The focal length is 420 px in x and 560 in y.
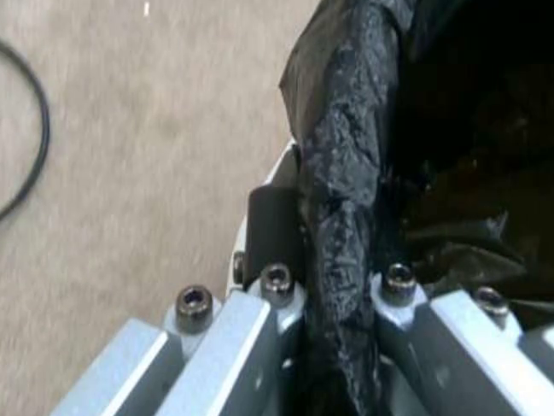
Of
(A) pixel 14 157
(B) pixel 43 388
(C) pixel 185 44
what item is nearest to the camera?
(B) pixel 43 388

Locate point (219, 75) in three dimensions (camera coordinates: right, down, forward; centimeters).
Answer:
(-6.3, -10.9, 45.3)

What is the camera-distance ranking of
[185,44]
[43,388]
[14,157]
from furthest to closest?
1. [185,44]
2. [14,157]
3. [43,388]

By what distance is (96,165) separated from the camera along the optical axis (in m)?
0.398

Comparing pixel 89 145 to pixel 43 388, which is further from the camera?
pixel 89 145

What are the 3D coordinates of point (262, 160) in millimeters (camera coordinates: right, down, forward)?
(-15, -38, 434)

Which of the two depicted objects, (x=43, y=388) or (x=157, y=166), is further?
(x=157, y=166)

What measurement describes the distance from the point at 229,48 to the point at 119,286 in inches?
8.91

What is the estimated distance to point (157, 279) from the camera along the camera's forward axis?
15.01 inches

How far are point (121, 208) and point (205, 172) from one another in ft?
0.273

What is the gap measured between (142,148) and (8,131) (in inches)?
4.92

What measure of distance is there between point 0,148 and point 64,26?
117 millimetres

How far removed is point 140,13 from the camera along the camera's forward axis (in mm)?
454

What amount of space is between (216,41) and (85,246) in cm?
21.6

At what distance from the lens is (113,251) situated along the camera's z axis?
0.380 metres

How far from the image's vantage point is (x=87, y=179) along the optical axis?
0.393 metres

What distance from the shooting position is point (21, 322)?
1.151ft

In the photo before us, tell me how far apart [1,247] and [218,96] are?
229mm

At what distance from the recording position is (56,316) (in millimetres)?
357

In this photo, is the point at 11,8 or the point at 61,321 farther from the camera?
the point at 11,8

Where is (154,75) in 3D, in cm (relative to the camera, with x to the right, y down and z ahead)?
(-13.0, -10.6, 43.7)

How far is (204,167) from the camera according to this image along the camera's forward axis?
420 mm

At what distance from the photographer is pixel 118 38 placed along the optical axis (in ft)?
1.447
